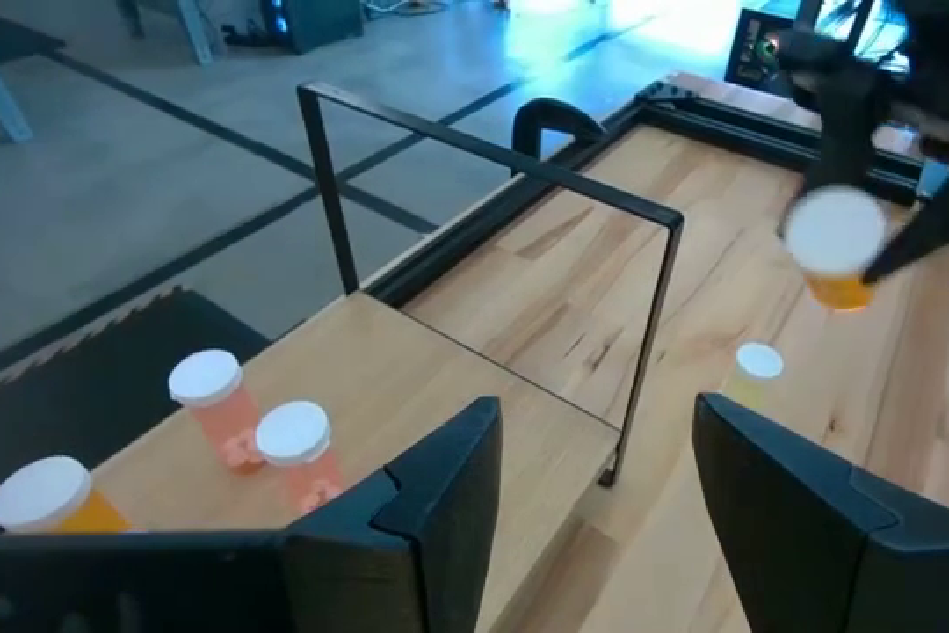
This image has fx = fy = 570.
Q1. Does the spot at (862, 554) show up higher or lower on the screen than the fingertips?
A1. Lower

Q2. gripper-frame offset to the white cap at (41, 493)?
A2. Left 18.6 cm, down 6.8 cm and forward 6.7 cm

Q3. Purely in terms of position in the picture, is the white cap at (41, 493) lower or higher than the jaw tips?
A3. Lower

